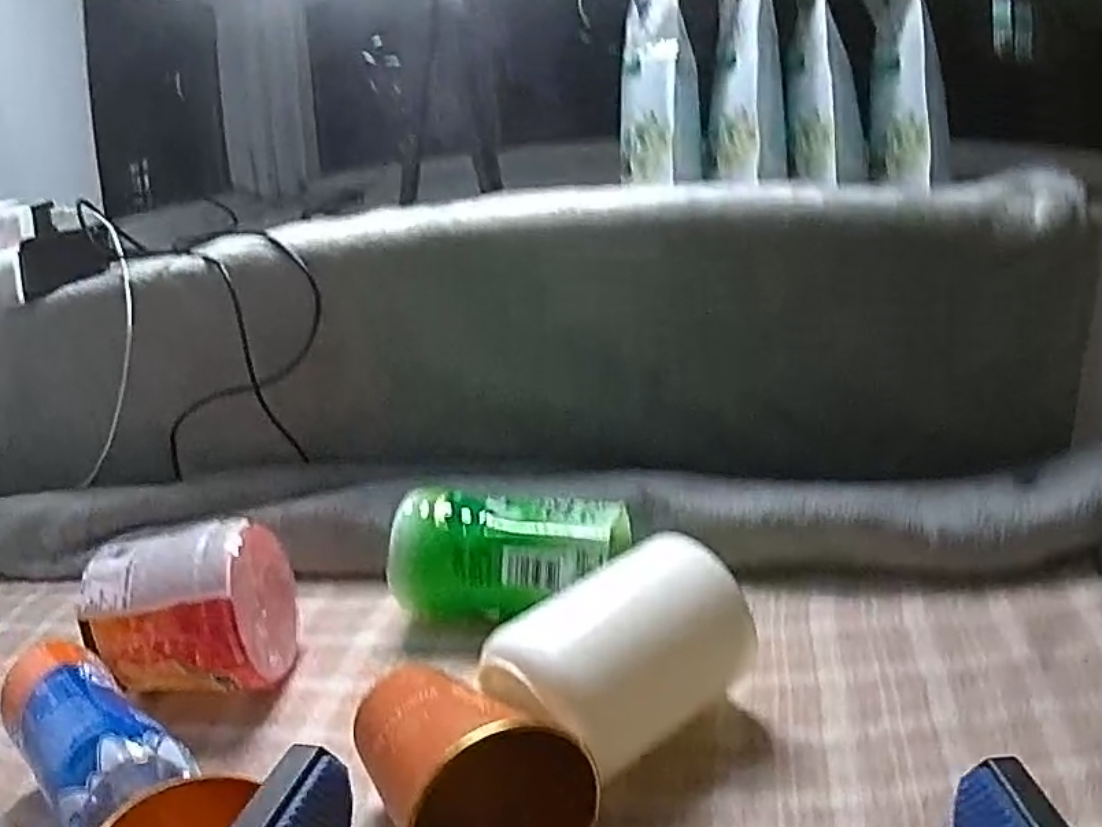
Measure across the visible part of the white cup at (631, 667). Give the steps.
True span ≈ 7.0 cm
Edges: (571, 584), (676, 728)
Span in the image = √((676 - 571)² + (728 - 584)²) = 178 px
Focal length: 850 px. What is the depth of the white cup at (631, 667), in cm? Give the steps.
Depth = focal length × true span / span in the image = 850 × 7.0 / 178 = 33.4 cm
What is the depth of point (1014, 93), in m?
1.062
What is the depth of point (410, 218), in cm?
46.5
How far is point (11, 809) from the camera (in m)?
0.310
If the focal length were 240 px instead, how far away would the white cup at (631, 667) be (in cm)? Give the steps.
Depth = focal length × true span / span in the image = 240 × 7.0 / 178 = 9.4 cm
